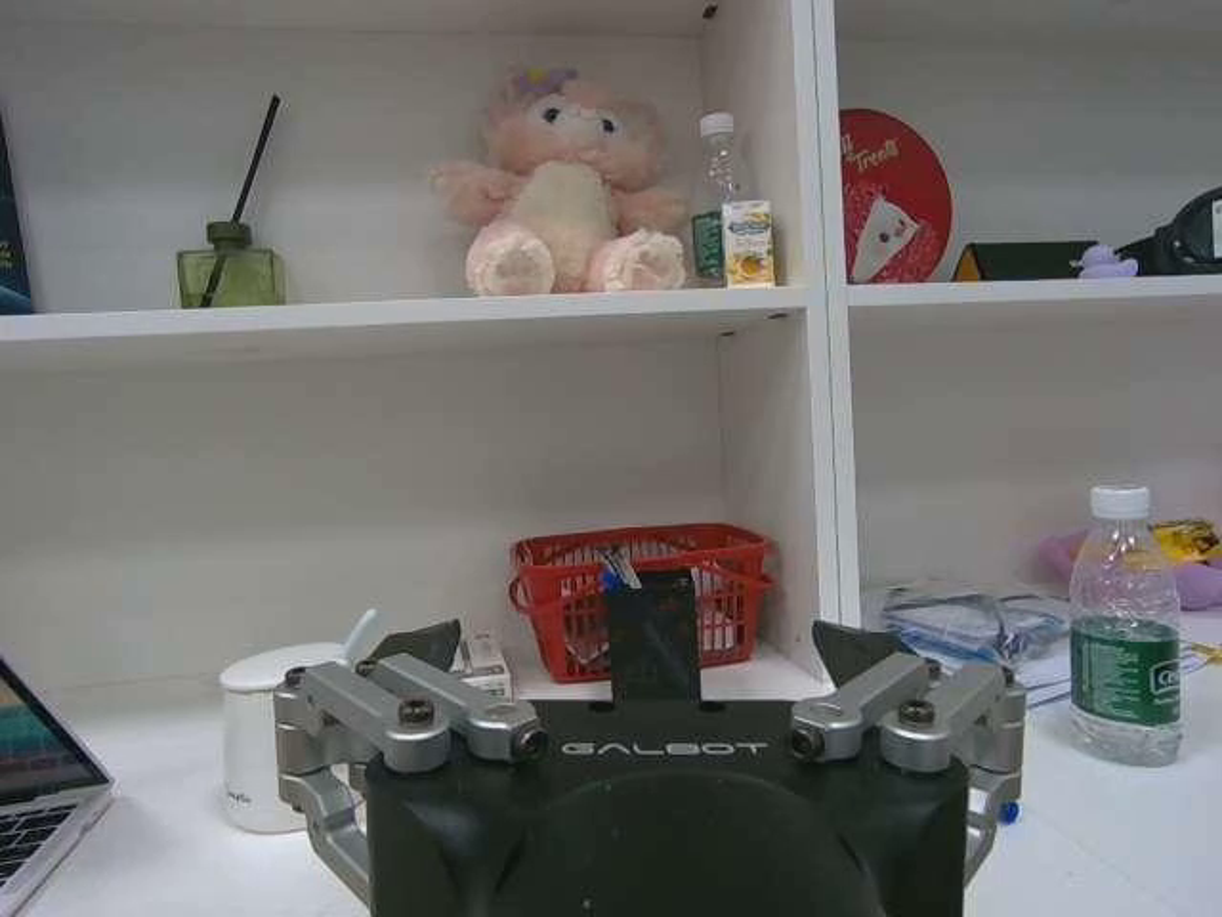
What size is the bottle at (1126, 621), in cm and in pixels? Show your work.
Physical span ≈ 17.8 cm
Edge pixels: (1126, 488), (1126, 763)
Apparent span = 763 − 488 = 275 px
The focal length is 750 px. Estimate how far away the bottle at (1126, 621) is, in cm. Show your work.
Distance = focal length × physical span / apparent span = 750 × 17.8 / 275 = 48.5 cm
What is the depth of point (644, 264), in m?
0.637
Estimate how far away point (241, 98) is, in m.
0.766
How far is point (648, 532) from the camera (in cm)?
85.5
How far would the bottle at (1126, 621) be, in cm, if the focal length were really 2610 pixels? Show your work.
Distance = focal length × physical span / apparent span = 2610 × 17.8 / 275 = 168.9 cm
